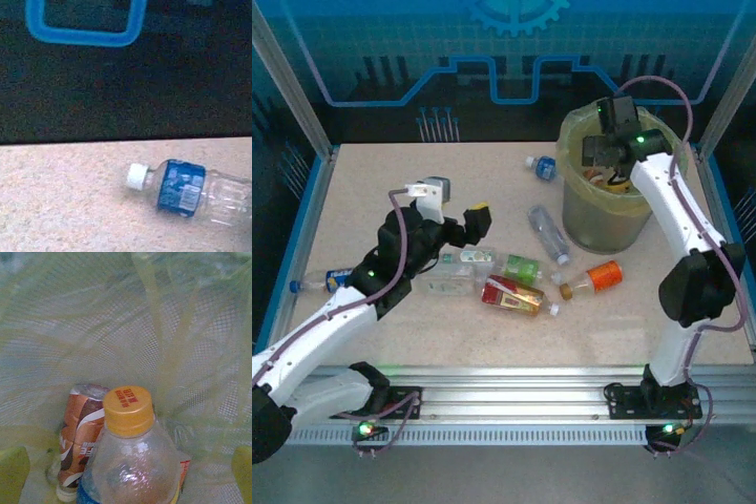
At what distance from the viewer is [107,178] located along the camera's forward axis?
0.578m

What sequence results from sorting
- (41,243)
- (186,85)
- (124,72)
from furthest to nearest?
(186,85) > (124,72) > (41,243)

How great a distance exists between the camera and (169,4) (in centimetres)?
55.9

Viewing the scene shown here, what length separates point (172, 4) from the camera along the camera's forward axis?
56.0cm

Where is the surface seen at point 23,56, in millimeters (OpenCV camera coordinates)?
(-114, -78, 548)

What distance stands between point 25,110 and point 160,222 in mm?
219

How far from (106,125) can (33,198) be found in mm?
155

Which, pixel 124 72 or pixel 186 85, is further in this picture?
pixel 186 85

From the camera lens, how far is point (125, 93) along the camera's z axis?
614 millimetres

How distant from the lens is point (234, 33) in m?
0.607

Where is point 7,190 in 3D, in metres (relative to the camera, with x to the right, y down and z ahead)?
(-0.133, 0.075, 0.536)

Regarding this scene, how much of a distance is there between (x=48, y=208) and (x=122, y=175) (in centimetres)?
11.1

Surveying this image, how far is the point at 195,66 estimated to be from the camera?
62.1cm

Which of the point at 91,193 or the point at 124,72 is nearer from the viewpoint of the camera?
the point at 91,193

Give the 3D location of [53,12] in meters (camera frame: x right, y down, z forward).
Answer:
(-0.076, -0.124, 0.529)

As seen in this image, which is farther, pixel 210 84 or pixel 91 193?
pixel 210 84

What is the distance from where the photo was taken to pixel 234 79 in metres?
0.652

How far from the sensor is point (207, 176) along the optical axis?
515 mm

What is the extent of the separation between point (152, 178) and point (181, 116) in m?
0.162

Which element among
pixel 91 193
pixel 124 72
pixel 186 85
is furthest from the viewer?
pixel 186 85

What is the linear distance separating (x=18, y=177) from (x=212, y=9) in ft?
1.049

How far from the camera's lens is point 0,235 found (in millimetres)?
478
